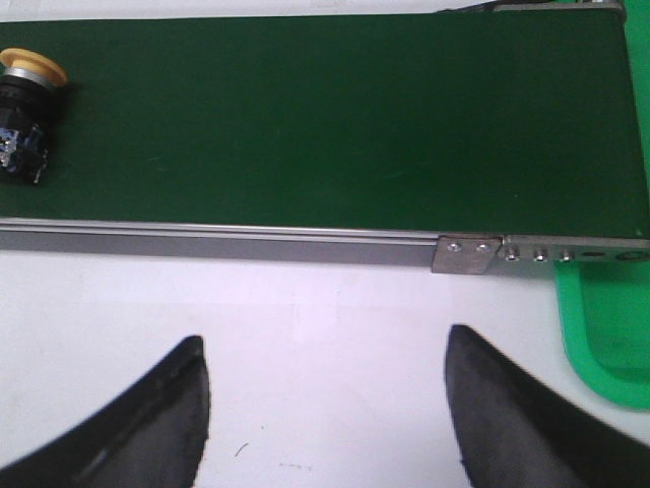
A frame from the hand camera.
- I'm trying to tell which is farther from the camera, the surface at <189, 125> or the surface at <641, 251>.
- the surface at <189, 125>
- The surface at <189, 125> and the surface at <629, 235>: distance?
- 26.3 cm
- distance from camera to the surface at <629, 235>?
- 26.7 cm
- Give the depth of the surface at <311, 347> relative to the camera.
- 33.4 cm
